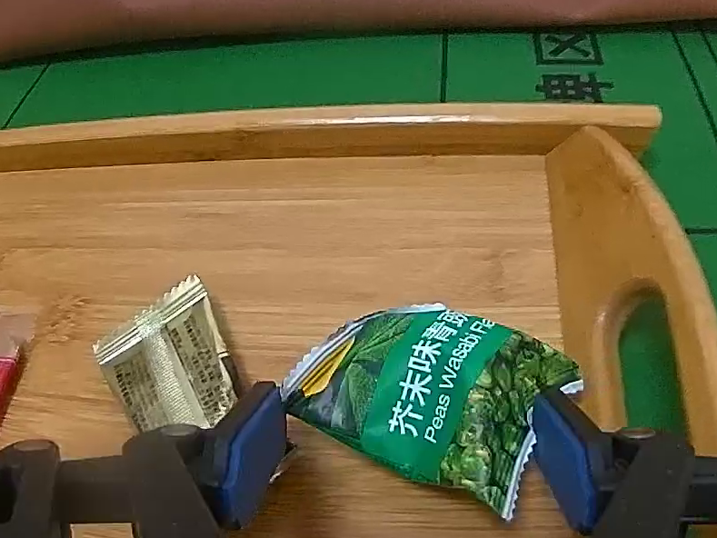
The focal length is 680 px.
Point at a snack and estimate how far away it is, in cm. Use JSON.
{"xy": [430, 393], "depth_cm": 14.2}
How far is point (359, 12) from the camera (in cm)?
32.6
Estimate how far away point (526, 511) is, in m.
0.163
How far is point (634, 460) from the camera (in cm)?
8.7
